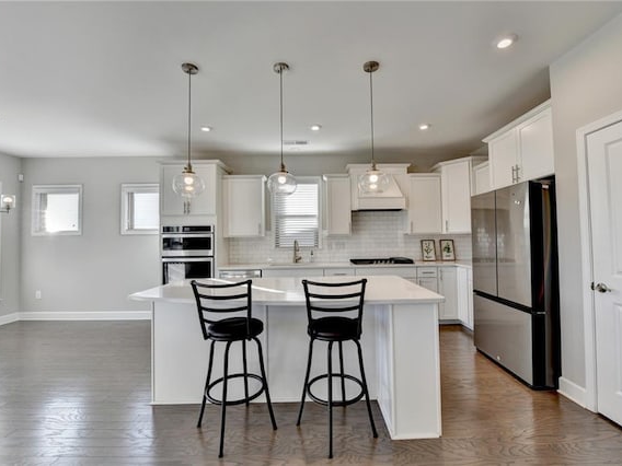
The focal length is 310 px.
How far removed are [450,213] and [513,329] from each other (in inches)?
87.2

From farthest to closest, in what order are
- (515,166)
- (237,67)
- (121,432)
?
1. (515,166)
2. (237,67)
3. (121,432)

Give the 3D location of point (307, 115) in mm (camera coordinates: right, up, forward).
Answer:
(-36, 1336, 3550)

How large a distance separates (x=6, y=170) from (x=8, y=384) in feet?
12.5

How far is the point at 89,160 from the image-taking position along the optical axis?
5.37m

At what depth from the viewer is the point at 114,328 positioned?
4.76m

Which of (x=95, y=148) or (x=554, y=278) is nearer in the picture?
(x=554, y=278)

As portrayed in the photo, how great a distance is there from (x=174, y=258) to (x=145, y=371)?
1.70m

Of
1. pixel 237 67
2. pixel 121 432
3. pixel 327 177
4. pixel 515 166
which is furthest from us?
pixel 327 177

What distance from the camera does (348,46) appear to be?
2.28 m

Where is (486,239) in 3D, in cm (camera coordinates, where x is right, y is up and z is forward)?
(184, -6, 320)

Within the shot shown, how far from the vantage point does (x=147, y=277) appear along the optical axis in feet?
17.2

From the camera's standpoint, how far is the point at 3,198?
385 cm

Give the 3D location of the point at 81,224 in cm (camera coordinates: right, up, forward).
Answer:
(-379, 14, 533)

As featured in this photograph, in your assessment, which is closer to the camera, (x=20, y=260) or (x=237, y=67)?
(x=237, y=67)

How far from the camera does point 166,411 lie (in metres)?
2.43

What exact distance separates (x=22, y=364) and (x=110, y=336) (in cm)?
99

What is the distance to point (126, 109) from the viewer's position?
341cm

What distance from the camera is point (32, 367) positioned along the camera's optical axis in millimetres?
3386

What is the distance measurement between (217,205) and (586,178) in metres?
4.17

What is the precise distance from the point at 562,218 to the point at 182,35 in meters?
3.17

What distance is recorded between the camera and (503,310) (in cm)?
294

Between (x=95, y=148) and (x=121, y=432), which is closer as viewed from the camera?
(x=121, y=432)
